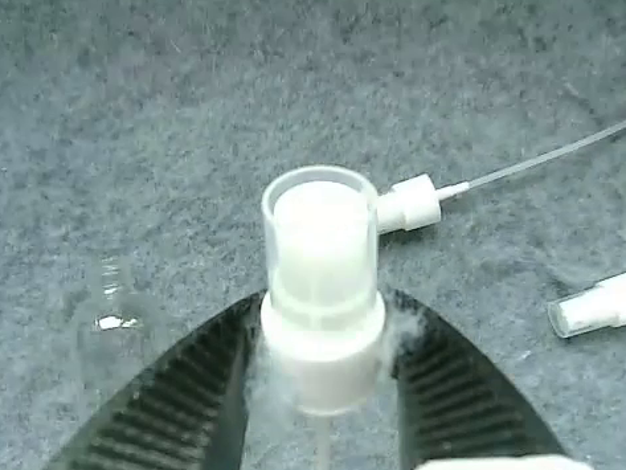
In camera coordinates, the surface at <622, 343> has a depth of 0.29m.
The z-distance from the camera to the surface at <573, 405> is 0.29m.
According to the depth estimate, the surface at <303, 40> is 0.28m from the camera.
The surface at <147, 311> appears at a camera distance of 0.28m.
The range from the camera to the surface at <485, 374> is 0.10m.
